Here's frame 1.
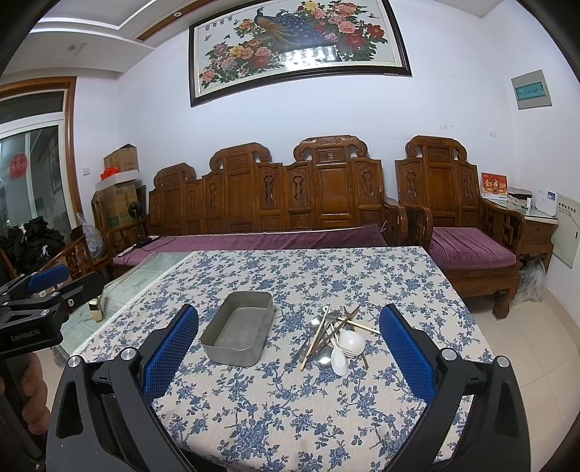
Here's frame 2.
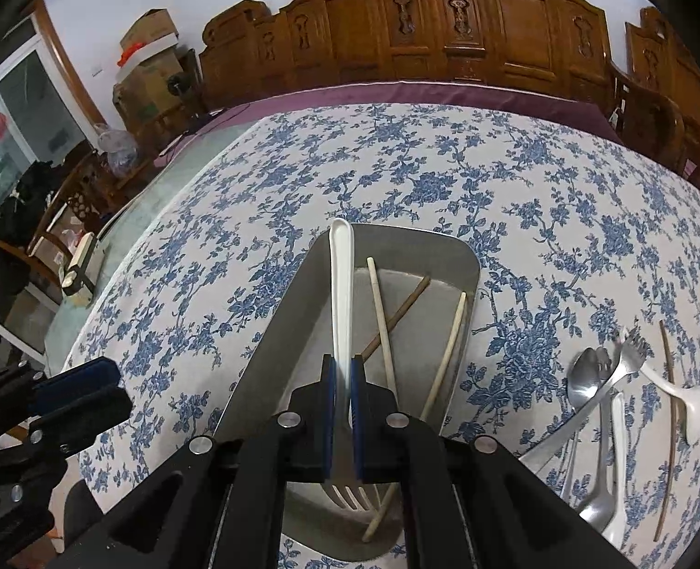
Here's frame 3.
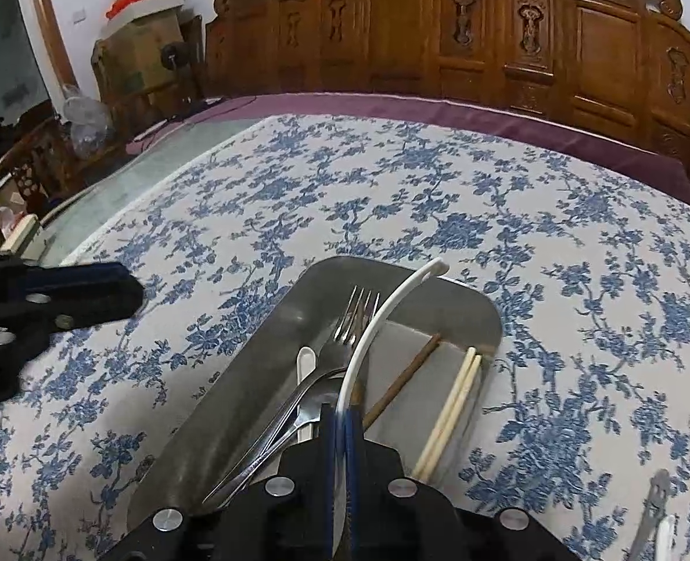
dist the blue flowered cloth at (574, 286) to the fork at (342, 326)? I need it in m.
0.20
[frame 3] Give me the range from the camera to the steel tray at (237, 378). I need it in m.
0.19
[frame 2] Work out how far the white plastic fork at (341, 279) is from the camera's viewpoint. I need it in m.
0.14
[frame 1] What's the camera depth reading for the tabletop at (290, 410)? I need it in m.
0.30
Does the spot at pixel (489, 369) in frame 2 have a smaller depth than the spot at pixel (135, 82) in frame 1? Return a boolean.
True
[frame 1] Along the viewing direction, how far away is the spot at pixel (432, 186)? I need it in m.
1.31
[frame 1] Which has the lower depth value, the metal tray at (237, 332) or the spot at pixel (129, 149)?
metal tray at (237, 332)
